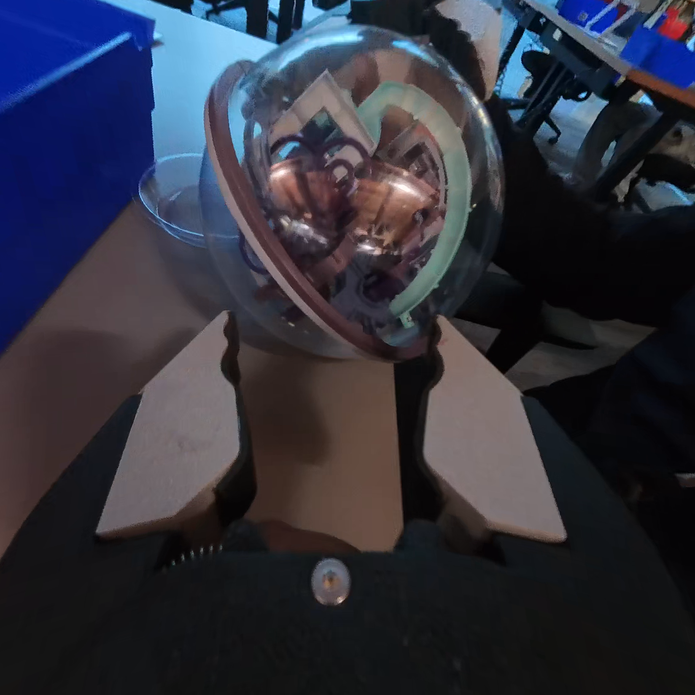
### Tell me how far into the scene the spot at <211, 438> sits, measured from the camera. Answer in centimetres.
About 7.5 cm.

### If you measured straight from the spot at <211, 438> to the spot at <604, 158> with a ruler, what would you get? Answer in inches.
About 132.3 in.

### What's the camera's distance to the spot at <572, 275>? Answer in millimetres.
About 371 mm.

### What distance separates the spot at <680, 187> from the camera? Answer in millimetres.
About 2256 mm.

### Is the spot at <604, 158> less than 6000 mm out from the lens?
Yep.

